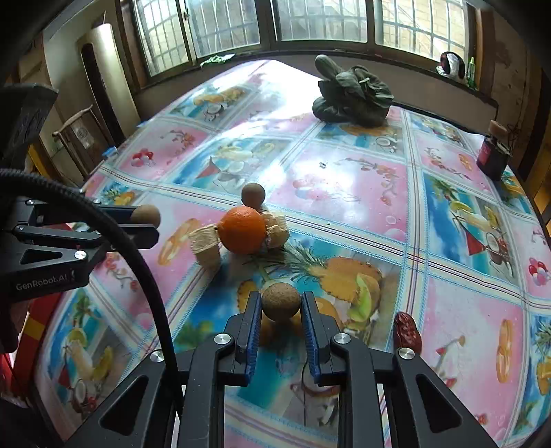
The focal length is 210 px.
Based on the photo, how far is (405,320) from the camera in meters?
0.10

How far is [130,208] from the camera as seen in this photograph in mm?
140

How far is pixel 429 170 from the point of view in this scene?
20.5 cm

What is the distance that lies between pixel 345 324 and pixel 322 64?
40.2 cm

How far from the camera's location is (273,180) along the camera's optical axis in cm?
20.9

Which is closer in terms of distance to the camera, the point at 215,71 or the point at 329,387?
the point at 329,387

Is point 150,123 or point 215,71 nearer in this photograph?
point 150,123

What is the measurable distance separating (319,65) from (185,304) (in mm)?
409

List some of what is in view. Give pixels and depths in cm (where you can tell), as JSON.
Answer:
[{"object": "red date", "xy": [407, 332], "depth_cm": 9.7}, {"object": "dark jar", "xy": [492, 159]}]

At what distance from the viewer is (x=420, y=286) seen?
12.6 centimetres

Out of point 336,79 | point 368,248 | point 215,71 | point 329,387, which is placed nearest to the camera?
point 329,387

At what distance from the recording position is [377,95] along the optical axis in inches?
10.85

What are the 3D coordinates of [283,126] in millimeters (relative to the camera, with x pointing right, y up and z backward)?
(11, 188, -300)

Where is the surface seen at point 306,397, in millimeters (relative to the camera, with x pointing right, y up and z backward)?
(17, -86, -97)

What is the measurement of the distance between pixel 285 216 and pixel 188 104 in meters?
0.35

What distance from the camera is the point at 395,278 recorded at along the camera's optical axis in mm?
134

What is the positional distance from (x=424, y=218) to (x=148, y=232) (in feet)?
0.76

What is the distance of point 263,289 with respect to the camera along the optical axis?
0.465 ft
